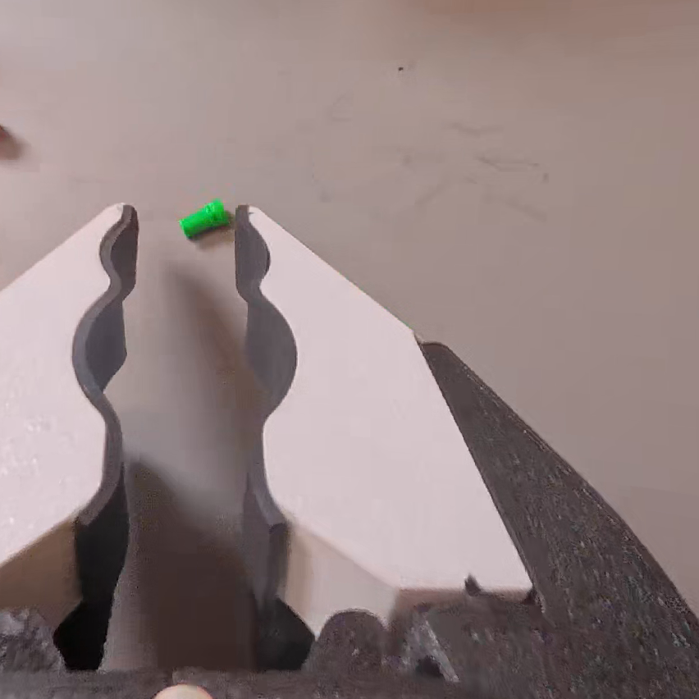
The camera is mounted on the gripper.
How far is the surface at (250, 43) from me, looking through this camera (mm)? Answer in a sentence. It's 168 mm away.
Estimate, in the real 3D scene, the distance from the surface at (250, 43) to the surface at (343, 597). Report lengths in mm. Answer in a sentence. That's roughly 147 mm.
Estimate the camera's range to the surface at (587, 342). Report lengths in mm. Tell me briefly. 173 mm from the camera.
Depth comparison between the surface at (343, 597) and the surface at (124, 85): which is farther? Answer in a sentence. The farther one is the surface at (124, 85).
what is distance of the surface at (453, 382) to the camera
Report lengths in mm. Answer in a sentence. The camera is 96 mm from the surface at (453, 382).
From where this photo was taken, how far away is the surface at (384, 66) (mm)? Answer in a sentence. The depth is 174 mm.
